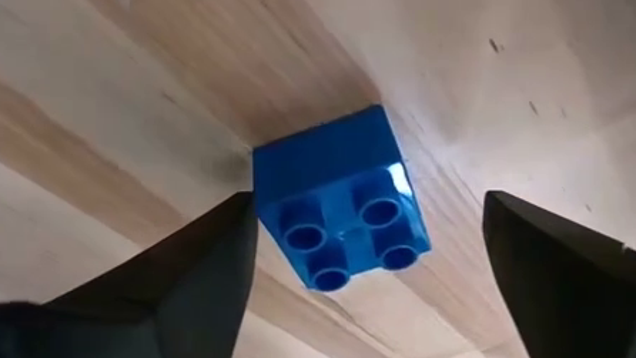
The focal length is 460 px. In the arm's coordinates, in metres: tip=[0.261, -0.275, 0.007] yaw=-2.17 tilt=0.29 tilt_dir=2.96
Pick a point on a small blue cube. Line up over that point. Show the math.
Small blue cube: at (342, 200)
Where the gripper would land: (377, 209)
Gap right in the picture ≈ -0.009 m
Gap up in the picture ≈ 0.013 m
Picture right, in the arm's axes = (cos(yaw), sin(yaw)) = (cos(-2.17), sin(-2.17)) = (-0.564, -0.826)
Picture up, in the arm's axes = (-sin(yaw), cos(yaw)) = (0.826, -0.564)
Move = gap right × picture right + gap up × picture up = -0.009 × (-0.564, -0.826) + 0.013 × (0.826, -0.564) = (0.016, 0.000) m
Goal = tip + move = (0.261, -0.275) + (0.016, 0.000) = (0.277, -0.275) m
Length of the move = √(0.016² + 0.000²) = 0.016 m
Already lined up (within 0.02 m)? 0.016 < 0.02, so yes
